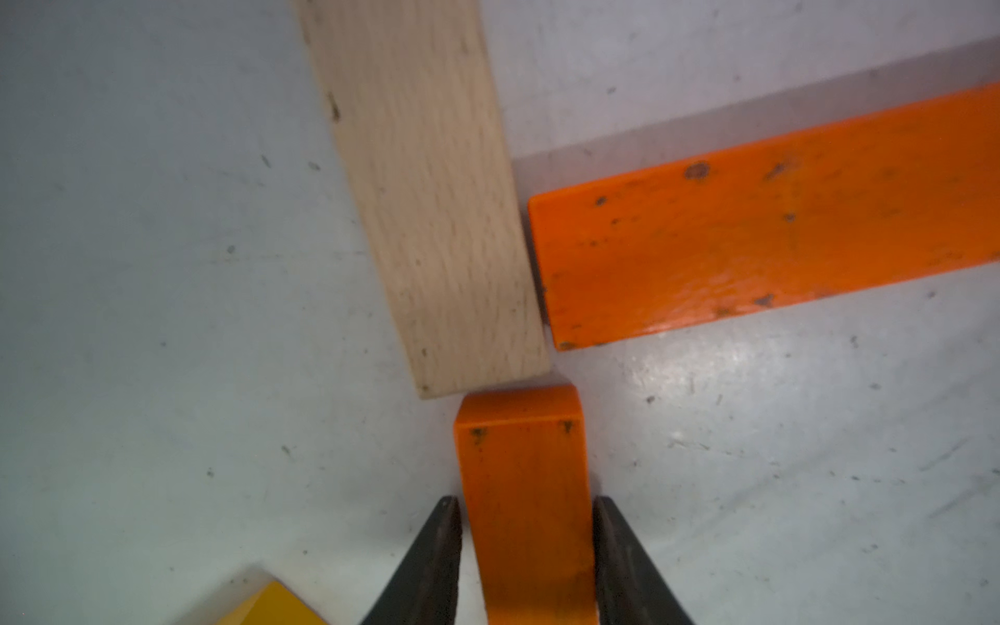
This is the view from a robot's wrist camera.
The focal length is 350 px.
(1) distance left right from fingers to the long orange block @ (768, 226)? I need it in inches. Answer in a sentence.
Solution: Seen from the wrist camera, the long orange block @ (768, 226) is offset from the fingertips by 1.8 in to the right.
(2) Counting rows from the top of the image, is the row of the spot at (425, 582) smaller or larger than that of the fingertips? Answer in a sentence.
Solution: The row number is larger for the spot at (425, 582).
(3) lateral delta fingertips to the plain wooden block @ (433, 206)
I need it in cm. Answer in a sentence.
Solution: The left-right offset of the plain wooden block @ (433, 206) with respect to the end effector is 1.5 cm to the left.
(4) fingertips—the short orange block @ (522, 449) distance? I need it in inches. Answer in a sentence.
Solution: The short orange block @ (522, 449) lies roughly 1.2 in from the fingertips.
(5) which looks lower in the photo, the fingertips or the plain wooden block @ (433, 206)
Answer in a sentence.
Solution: In the photo, the fingertips appear lower than the plain wooden block @ (433, 206).
